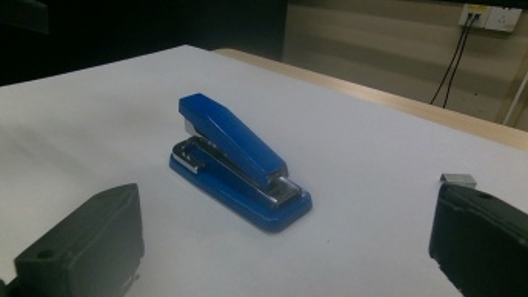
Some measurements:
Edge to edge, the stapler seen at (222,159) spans 5.9 centimeters.
